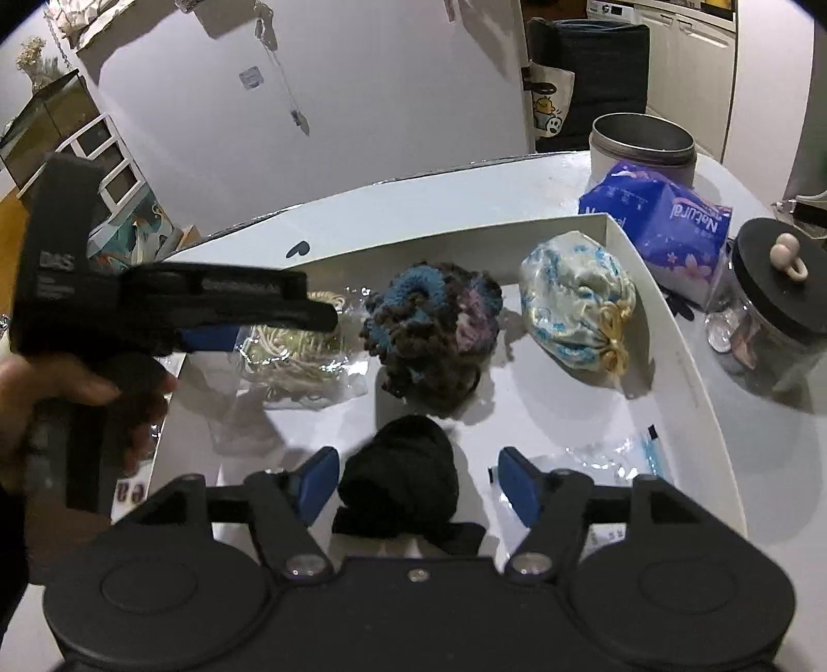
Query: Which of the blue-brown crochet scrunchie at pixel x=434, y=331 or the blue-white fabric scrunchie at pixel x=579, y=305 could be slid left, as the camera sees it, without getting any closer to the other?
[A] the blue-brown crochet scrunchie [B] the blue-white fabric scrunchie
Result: A
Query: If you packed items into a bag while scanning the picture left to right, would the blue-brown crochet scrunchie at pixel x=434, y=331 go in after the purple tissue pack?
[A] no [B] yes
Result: A
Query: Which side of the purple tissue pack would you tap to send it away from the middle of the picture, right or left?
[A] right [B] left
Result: B
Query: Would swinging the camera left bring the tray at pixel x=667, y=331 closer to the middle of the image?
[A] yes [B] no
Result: B
